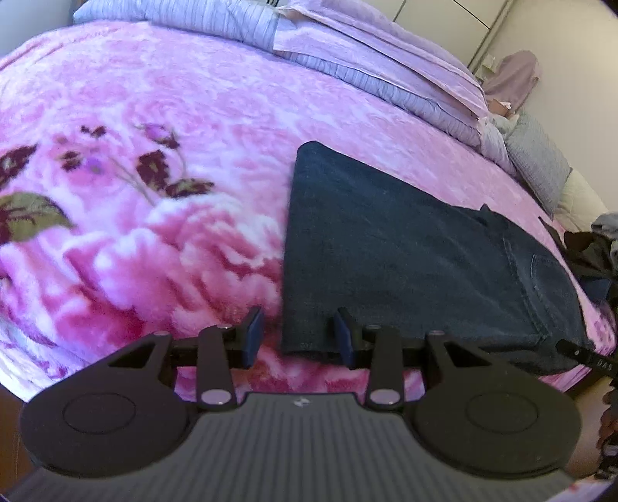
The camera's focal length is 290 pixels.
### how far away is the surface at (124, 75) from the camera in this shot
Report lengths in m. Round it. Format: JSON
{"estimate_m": 0.31}

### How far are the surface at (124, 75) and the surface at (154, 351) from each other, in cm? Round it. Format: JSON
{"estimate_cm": 43}

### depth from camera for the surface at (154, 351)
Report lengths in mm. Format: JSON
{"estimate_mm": 77}

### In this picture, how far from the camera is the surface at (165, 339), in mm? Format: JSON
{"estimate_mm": 85}

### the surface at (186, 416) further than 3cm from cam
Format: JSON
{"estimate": true}

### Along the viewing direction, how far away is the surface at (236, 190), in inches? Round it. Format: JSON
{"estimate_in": 9}

